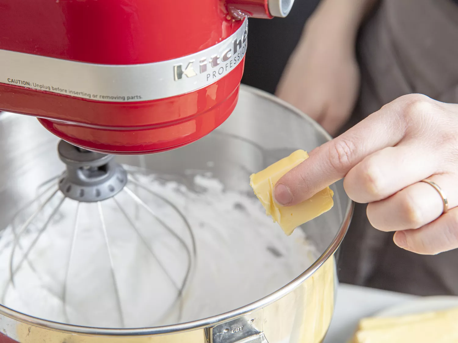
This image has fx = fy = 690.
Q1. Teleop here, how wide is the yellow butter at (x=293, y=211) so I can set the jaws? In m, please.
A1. The yellow butter at (x=293, y=211): about 0.040 m.

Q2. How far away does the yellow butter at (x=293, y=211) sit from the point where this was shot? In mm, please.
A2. That's 389 mm.

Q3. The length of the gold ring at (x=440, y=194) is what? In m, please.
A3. Maybe 0.019 m.

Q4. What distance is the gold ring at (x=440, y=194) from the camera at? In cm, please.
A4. About 35.1 cm from the camera.

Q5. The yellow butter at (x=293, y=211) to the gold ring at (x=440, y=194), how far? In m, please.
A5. They're about 0.081 m apart.

